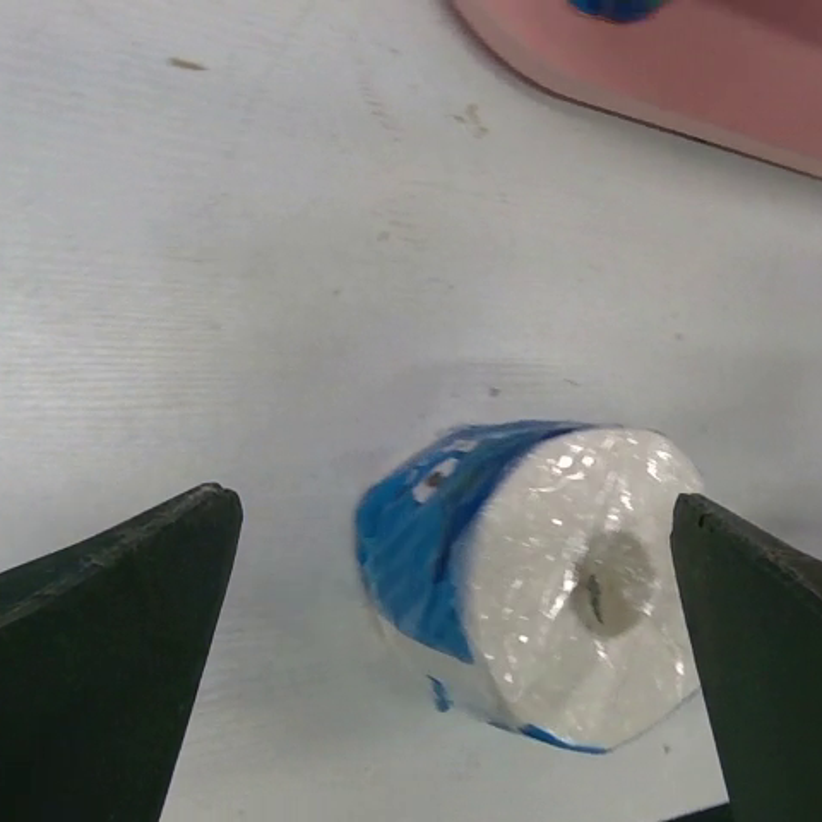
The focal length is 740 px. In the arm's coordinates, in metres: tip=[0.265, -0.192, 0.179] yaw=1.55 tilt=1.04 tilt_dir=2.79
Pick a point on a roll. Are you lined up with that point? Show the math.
Roll: pixel (514, 530)
Going straight down, the gripper lands at: (262, 486)
Offset right in the image: about 0.054 m
Offset up in the image: about -0.012 m
Image right, in the arm's axes = (cos(yaw), sin(yaw)) = (cos(1.55), sin(1.55)) = (0.021, 1.000)
Image up, in the arm's axes = (-sin(yaw), cos(yaw)) = (-1.000, 0.021)
Move = offset right * image right + offset up * image up = 0.054 * (0.021, 1.000) + (-0.012) * (-1.000, 0.021) = (0.013, 0.054) m
Goal = tip + move = (0.265, -0.192) + (0.013, 0.054) = (0.278, -0.138) m
Distance to move = sqrt(0.013^2 + 0.054^2) = 0.056 m
Lined up (within 0.02 m)? 0.056 >= 0.02, so no
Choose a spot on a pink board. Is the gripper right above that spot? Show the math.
Pink board: pixel (797, 81)
Going straight down, the gripper lands at: (262, 486)
Offset right in the image: about 0.277 m
Offset up in the image: about 0.223 m
Image right, in the arm's axes = (cos(yaw), sin(yaw)) = (cos(1.55), sin(1.55)) = (0.021, 1.000)
Image up, in the arm's axes = (-sin(yaw), cos(yaw)) = (-1.000, 0.021)
Move = offset right * image right + offset up * image up = 0.277 * (0.021, 1.000) + 0.223 * (-1.000, 0.021) = (-0.217, 0.282) m
Goal = tip + move = (0.265, -0.192) + (-0.217, 0.282) = (0.048, 0.090) m
Distance to move = sqrt((-0.217)^2 + 0.282^2) = 0.356 m
Lined up (within 0.02 m)? 0.356 >= 0.02, so no
